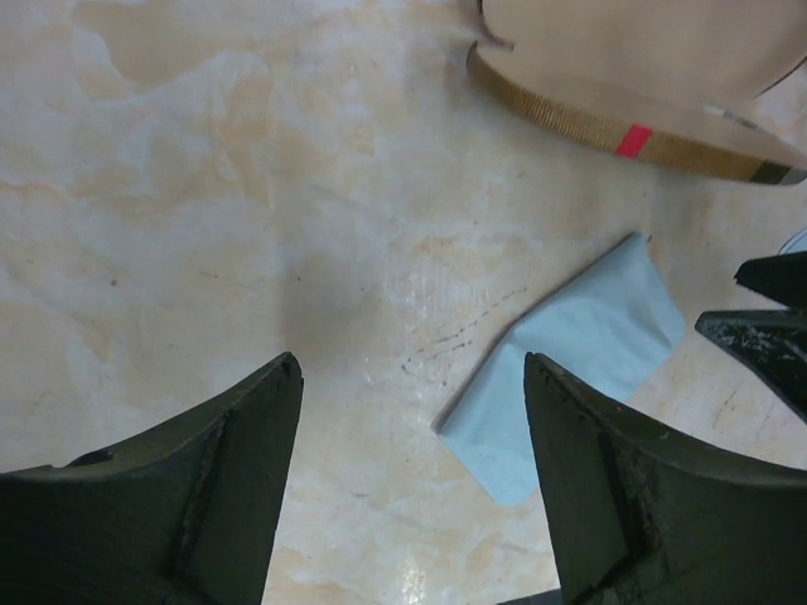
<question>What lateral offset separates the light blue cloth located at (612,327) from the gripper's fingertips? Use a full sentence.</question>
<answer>I need to move sideways to line up with the light blue cloth, and the move is 3.9 inches right.</answer>
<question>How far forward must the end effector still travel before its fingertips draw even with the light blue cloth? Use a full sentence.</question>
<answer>The fingertips would draw even with the light blue cloth after a forward move of 2.7 inches.</answer>
